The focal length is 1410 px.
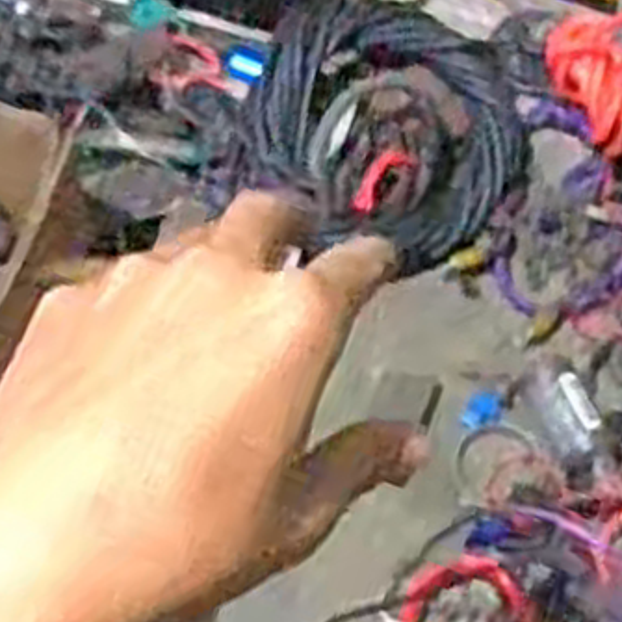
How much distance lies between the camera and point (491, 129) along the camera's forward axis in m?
0.914

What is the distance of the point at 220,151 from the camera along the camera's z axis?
2.862 feet

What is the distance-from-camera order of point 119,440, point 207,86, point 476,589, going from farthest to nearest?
point 207,86, point 476,589, point 119,440

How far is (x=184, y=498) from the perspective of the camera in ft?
1.020

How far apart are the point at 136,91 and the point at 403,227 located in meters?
0.188

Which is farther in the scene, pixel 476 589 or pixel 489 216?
pixel 489 216

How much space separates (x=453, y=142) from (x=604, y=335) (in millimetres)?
158

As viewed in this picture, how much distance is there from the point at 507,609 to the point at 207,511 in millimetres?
507

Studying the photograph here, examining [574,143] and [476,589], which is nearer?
[476,589]

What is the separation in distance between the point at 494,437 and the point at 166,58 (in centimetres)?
30.6

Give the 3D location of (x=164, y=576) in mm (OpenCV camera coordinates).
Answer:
(-31, 56, 308)

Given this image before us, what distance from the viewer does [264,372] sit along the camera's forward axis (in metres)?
0.322

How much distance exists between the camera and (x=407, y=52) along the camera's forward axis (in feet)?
2.991

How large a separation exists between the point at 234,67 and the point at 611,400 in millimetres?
313

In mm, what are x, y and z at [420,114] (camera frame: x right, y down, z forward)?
(71, -127, 906)

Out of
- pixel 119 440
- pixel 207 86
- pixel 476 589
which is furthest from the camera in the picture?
pixel 207 86

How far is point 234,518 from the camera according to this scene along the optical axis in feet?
1.041

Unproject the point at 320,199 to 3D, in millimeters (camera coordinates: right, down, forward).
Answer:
(6, -70, 886)

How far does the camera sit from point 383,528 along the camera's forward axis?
0.811m

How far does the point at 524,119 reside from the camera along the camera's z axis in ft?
3.115

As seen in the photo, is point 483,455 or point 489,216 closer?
point 483,455

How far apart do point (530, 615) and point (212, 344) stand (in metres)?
0.511

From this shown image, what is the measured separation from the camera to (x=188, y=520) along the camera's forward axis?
31.1 centimetres
